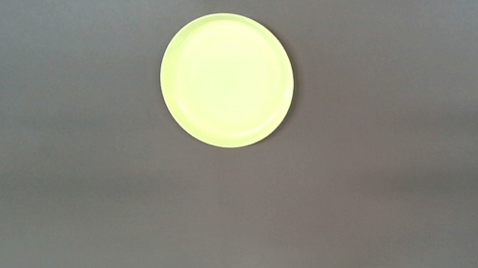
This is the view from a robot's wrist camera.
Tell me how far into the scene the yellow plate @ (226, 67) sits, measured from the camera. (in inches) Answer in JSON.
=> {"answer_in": 20.5}
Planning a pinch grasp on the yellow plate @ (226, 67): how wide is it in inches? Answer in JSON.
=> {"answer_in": 7.3}
